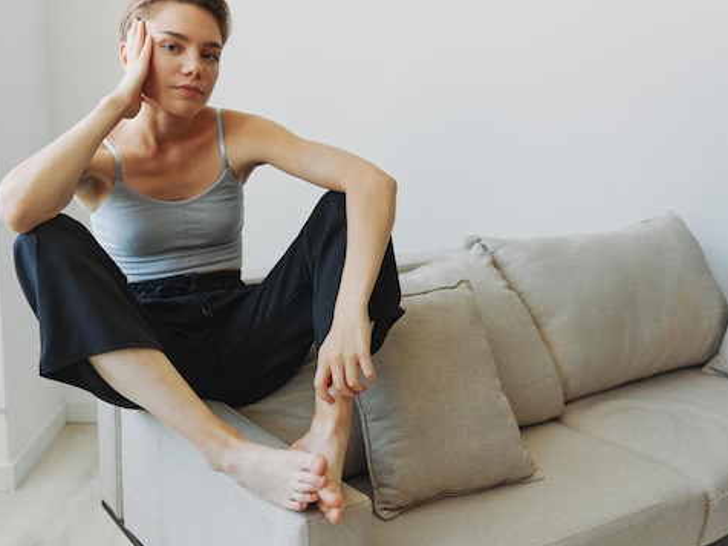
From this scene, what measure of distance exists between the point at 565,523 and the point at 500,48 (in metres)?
1.76

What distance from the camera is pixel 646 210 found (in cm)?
292

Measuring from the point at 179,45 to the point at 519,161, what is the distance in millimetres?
1607

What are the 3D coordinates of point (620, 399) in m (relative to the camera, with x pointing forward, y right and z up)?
(2.24, 0.71, -0.35)

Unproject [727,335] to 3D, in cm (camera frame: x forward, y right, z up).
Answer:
(250, 112, -19)

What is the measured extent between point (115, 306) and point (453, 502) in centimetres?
77

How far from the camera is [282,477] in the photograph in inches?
47.8

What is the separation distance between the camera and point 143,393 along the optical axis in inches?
52.6

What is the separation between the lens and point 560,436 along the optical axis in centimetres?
197

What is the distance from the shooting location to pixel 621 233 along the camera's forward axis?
98.8 inches

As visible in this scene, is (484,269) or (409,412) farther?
(484,269)

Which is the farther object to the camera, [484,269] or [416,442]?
[484,269]

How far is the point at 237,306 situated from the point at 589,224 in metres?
1.66

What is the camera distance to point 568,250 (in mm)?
2347

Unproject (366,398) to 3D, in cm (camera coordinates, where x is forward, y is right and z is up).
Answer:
(160, 0, -25)

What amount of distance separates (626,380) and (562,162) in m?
0.87

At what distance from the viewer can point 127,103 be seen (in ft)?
4.72

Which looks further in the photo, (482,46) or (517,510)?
(482,46)

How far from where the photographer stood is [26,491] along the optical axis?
7.61 ft

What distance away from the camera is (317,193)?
8.96 feet

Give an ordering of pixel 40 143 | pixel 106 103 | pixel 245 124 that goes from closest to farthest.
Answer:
pixel 106 103
pixel 245 124
pixel 40 143

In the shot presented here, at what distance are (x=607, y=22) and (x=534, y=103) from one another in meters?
0.37

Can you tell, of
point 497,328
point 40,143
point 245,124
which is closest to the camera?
point 245,124
